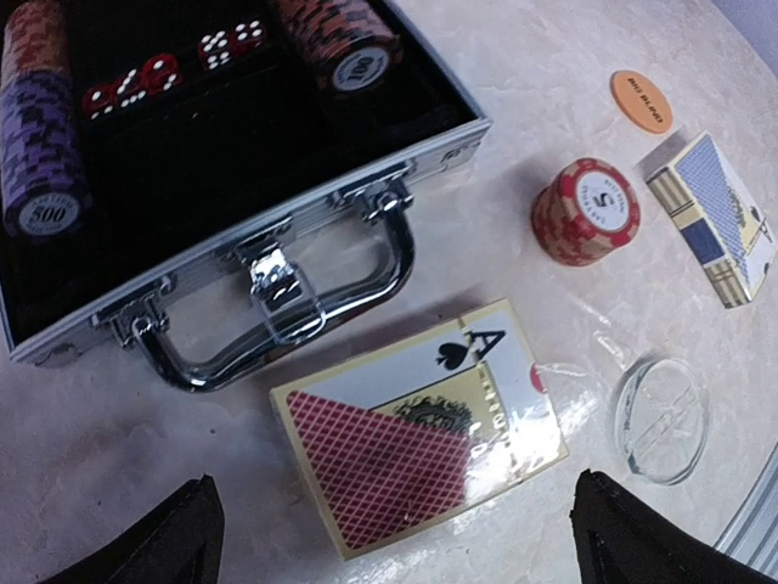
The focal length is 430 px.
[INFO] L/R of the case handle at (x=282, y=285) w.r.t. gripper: left
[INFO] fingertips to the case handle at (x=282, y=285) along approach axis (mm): 68
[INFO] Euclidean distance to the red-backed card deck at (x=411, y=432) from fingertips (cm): 4.4
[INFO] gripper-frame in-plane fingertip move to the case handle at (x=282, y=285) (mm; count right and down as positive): -38, -26
